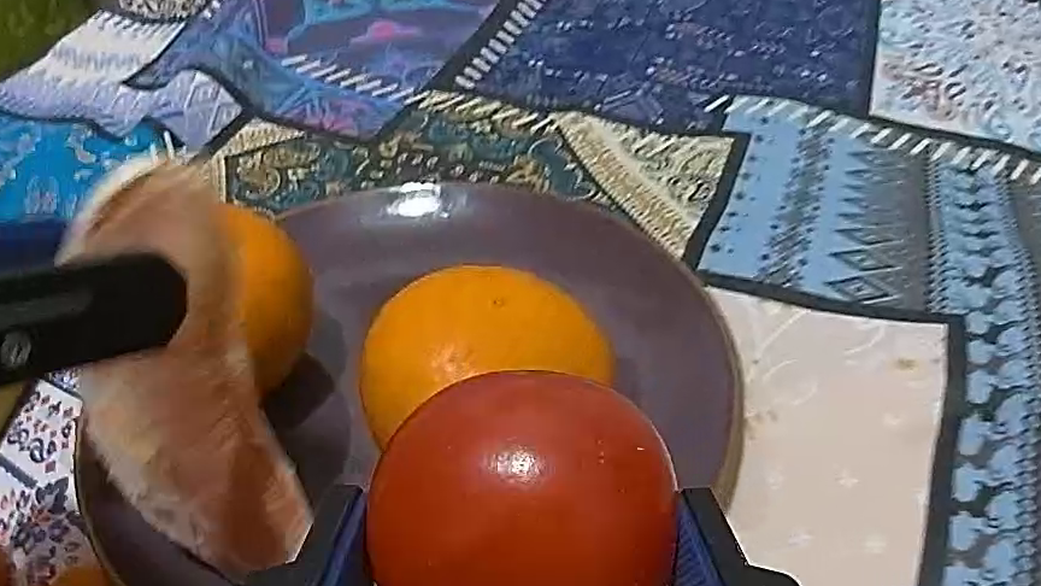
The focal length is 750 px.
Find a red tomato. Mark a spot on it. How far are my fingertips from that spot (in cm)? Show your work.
Where the fingertips would meet: at (518, 533), depth ≈ 12.9 cm
Red tomato: at (525, 499), depth ≈ 9.9 cm
Ahead = object depth - fingertip depth = 9.9 - 12.9 = -3.0 cm
Right of the fingertips ≈ 0.1 cm
Down from the fingertips ≈ -1.3 cm
Straight-line distance = sqrt(ahead^2 + right^2 + down^2) = sqrt((-3.0)^2 + 0.1^2 + (-1.3)^2) = 3.3 cm
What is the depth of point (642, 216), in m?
0.28
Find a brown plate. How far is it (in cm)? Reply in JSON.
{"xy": [365, 244], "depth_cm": 26.5}
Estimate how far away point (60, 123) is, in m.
0.36
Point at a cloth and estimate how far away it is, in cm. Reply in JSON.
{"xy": [821, 92], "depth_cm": 32.5}
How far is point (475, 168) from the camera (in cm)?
32.4
